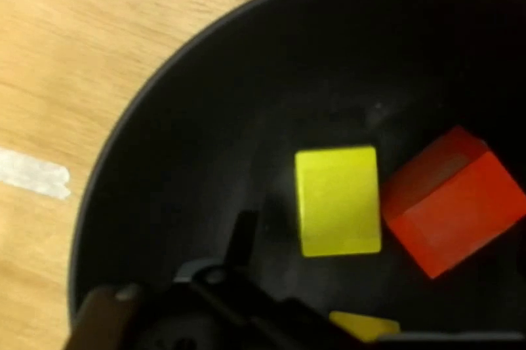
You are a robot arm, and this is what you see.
(1) Which is it in the photo: is the red block seen at (462, 210) to the left or to the right of the yellow block seen at (339, 201)?
Solution: right
(2) Is the yellow block seen at (339, 201) narrow enough to fit between fingers with a 1.1 cm opening? Answer yes or no.
Solution: no
